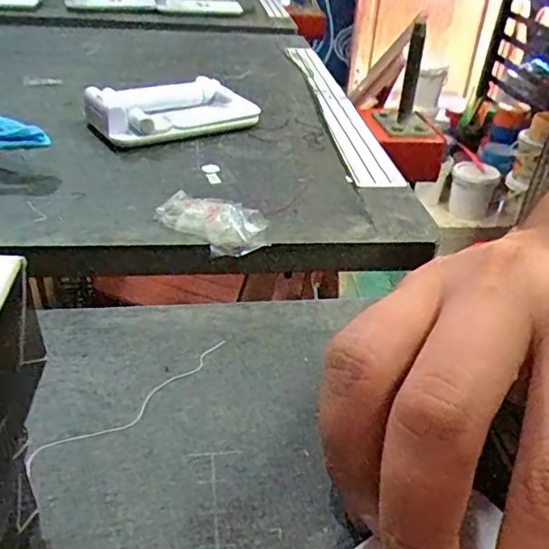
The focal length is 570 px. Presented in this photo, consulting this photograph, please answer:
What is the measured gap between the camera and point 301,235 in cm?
28.8

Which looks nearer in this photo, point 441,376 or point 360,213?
point 441,376

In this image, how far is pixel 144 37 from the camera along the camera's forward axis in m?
0.592

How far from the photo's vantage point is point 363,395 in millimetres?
136

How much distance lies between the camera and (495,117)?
1665 millimetres

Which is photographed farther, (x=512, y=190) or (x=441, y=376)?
(x=512, y=190)

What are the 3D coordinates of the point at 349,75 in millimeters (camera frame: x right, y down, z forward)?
(372, -982, 2808)

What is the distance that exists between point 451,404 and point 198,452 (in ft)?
0.295

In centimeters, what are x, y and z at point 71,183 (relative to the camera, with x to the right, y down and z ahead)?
(-11.2, -5.0, 31.5)

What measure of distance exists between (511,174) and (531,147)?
10.4cm

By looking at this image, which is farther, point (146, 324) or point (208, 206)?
point (208, 206)

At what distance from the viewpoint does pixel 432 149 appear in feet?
1.540

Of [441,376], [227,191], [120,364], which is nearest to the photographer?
[441,376]

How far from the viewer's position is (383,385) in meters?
0.137

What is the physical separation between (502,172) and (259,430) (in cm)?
153.3

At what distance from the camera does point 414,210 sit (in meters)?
0.315

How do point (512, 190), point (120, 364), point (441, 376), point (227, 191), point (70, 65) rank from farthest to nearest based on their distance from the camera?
point (512, 190)
point (70, 65)
point (227, 191)
point (120, 364)
point (441, 376)

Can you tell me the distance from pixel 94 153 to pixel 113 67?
22.7 centimetres

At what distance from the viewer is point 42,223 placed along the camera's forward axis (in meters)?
0.282

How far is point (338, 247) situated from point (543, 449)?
0.560ft

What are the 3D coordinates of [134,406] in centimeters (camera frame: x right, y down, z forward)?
(-4.8, 4.5, 19.3)

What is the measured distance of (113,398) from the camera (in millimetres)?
195

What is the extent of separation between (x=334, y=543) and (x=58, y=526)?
0.076 m
